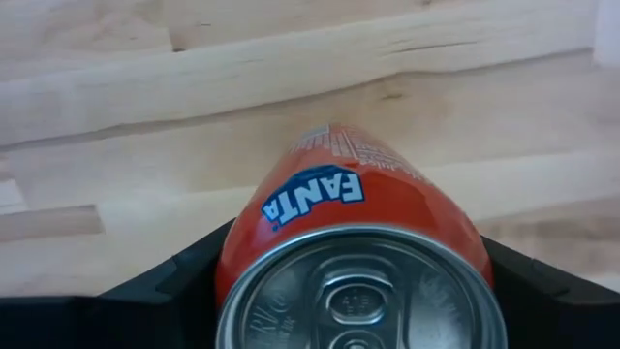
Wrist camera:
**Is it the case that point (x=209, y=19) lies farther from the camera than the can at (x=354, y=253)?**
yes

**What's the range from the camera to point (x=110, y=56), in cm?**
18.7 cm

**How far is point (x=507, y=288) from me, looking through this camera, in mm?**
71 mm

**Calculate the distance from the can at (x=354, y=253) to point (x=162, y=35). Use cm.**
18.2 cm

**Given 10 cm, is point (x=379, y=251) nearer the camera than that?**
yes

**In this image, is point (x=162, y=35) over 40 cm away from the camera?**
no

